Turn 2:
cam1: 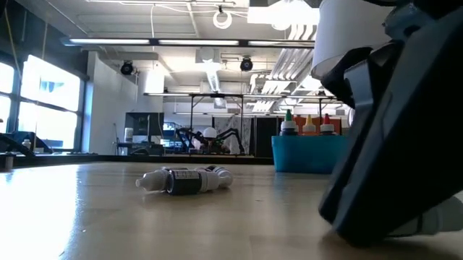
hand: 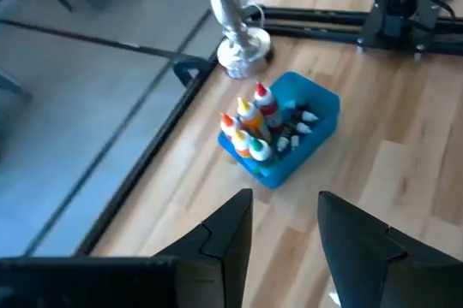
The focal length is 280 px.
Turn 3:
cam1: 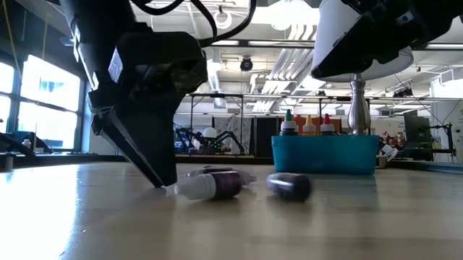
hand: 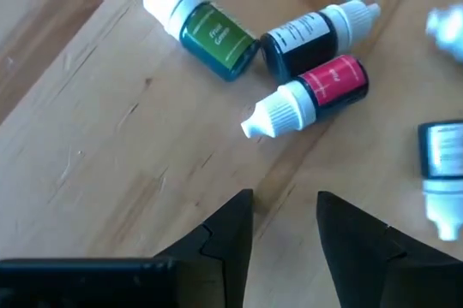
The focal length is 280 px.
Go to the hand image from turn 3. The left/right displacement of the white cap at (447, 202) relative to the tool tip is 2.6 inches right.
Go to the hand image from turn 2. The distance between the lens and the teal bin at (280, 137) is 19.9 inches.
